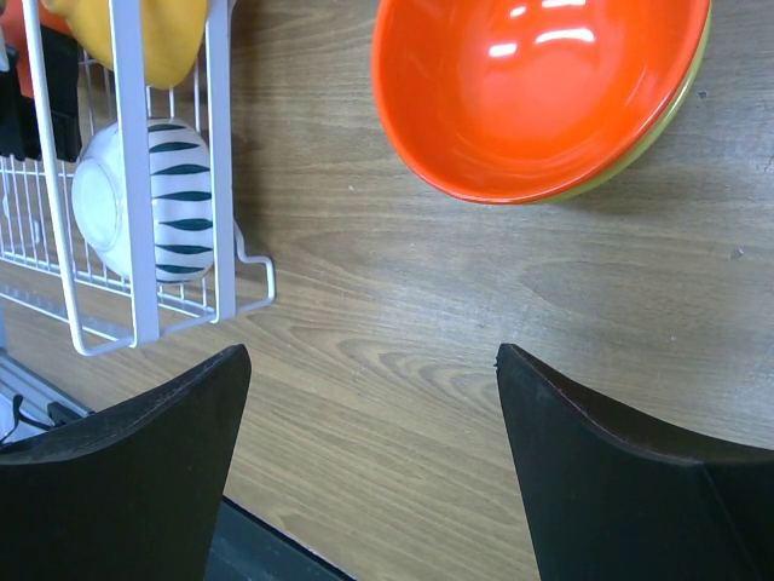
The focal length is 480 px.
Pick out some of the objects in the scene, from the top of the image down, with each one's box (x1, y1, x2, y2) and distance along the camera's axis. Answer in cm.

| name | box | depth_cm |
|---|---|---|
| white wire dish rack | [0, 0, 276, 356] | 46.0 |
| orange bowl | [371, 0, 711, 203] | 19.0 |
| yellow object | [42, 0, 208, 88] | 24.5 |
| black plastic object | [0, 27, 82, 162] | 29.3 |
| white striped bowl | [73, 119, 214, 283] | 27.6 |

